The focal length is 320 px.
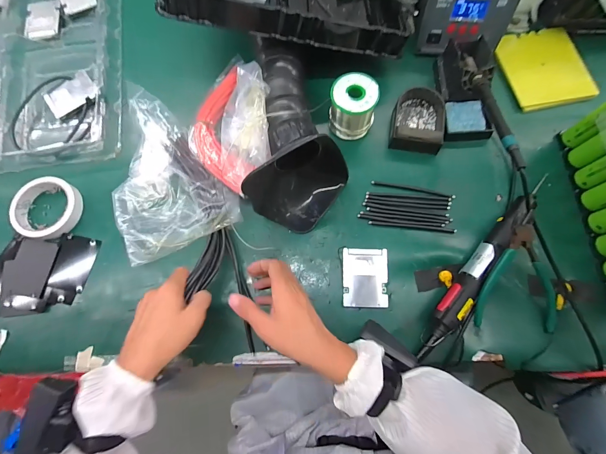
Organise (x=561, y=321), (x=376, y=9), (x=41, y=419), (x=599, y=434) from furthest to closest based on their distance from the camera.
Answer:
(x=599, y=434)
(x=376, y=9)
(x=561, y=321)
(x=41, y=419)

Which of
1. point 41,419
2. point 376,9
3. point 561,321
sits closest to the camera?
point 41,419

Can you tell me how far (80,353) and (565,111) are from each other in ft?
2.681

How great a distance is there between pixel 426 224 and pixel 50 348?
1.812 ft

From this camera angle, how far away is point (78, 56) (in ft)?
1.906

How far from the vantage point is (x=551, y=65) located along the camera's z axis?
530 mm

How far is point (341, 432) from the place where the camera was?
456 mm

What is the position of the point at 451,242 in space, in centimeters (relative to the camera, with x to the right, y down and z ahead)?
(21.5, 2.3, 45.9)

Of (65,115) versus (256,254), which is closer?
(256,254)

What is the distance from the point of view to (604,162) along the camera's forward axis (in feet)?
1.412

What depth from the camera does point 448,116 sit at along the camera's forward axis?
50.4 cm

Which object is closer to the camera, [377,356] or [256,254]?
[377,356]

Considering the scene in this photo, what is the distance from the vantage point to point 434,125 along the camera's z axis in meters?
0.506

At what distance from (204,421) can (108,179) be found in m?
0.573

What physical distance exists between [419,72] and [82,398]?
65.2 centimetres

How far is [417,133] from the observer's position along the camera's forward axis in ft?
1.547

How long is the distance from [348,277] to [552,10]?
0.576 meters

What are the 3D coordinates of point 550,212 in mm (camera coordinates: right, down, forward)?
(388, -23, 497)

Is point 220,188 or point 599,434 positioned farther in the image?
point 599,434

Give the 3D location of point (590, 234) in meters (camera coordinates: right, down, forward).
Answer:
(0.414, 0.010, 0.456)

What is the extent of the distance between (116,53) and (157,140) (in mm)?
212

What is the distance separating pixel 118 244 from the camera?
0.466 meters

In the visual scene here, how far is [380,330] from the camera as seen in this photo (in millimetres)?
386
